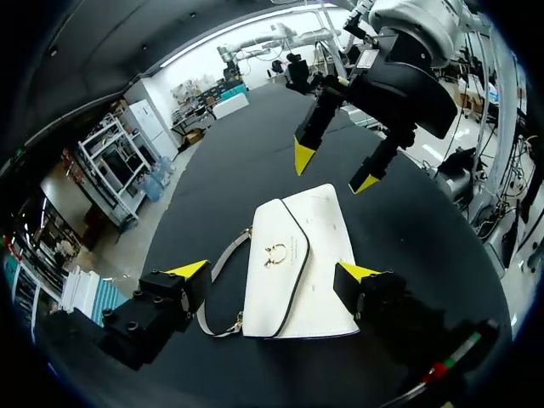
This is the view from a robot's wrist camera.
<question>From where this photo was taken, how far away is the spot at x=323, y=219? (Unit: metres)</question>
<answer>I'd estimate 0.215 metres.</answer>
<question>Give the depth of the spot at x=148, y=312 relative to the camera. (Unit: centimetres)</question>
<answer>The depth is 4.8 centimetres.</answer>
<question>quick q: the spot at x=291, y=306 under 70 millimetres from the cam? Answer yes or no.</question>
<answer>No.</answer>
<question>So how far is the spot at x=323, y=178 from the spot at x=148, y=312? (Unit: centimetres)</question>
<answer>Just about 35.9 centimetres.</answer>
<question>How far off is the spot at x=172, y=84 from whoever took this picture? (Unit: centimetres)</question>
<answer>Approximately 405.8 centimetres.</answer>
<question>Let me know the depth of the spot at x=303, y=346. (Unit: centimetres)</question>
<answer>Approximately 16.2 centimetres.</answer>
